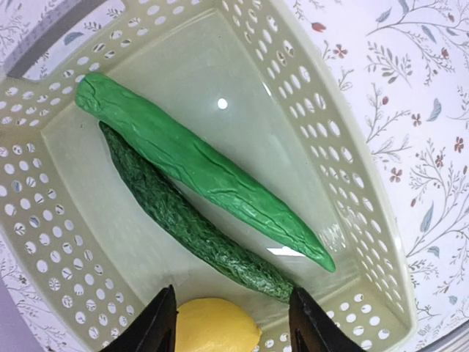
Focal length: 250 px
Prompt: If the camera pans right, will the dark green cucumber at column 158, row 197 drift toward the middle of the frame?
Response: no

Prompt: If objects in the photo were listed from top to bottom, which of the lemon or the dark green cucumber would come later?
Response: the lemon

